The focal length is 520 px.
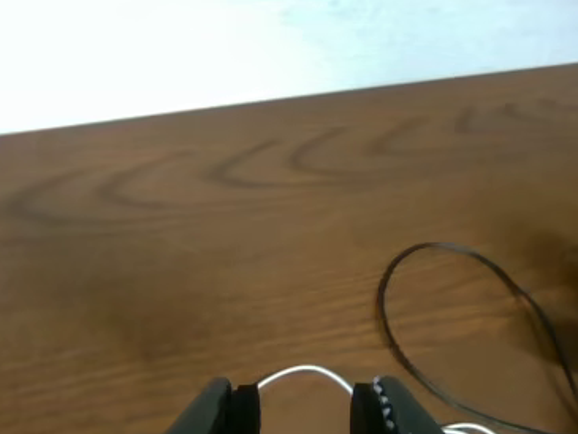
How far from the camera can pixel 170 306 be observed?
46.0 centimetres

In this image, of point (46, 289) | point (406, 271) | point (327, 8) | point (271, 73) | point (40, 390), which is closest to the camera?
point (40, 390)

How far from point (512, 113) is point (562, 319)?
0.314 meters

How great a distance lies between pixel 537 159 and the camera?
65.4 centimetres

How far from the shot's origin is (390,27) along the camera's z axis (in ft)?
2.023

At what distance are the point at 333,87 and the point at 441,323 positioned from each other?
335 millimetres

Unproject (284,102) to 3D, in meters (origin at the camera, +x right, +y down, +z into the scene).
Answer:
(-0.005, -0.143, 0.645)

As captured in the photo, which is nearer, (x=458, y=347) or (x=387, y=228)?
(x=458, y=347)

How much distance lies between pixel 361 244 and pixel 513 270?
168mm

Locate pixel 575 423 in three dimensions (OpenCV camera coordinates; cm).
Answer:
(25.8, 18.6, 44.8)

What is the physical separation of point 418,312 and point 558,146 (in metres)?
0.352

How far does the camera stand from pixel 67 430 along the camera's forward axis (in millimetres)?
387

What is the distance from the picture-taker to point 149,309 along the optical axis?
0.455 metres

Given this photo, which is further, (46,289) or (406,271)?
(406,271)

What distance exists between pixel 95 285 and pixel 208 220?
0.122m

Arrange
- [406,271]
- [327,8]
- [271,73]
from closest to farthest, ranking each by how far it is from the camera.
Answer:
[406,271] → [327,8] → [271,73]

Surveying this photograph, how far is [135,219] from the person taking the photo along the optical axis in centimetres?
50.9

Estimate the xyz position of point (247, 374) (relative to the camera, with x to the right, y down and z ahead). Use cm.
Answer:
(-3.4, 13.3, 43.3)

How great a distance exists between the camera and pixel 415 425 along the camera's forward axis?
2.86 inches

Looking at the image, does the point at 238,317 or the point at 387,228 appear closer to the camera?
the point at 238,317

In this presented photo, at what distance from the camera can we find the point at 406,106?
67.5cm

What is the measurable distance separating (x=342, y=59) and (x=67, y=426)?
487 millimetres

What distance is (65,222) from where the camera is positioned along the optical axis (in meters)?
0.495
